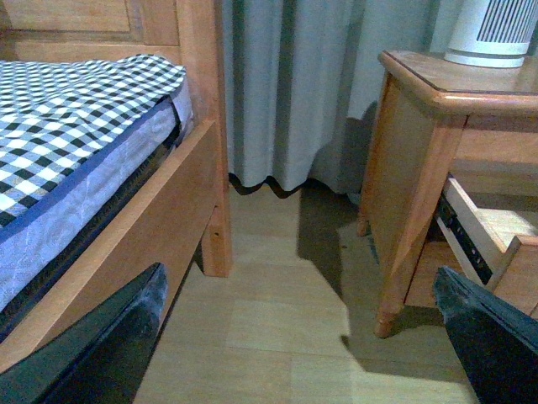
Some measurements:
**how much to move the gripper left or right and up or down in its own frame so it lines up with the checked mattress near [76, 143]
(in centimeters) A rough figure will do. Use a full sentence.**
To line the gripper up with the checked mattress near [76, 143] in its own frame, it should move 18 cm left and 3 cm down.

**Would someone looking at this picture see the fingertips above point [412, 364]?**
Yes.

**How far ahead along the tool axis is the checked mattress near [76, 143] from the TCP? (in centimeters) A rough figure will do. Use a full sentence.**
For the fingertips to be even with the checked mattress near [76, 143], the arm must advance 20 cm.

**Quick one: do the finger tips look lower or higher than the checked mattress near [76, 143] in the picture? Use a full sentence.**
The finger tips are lower in the picture.

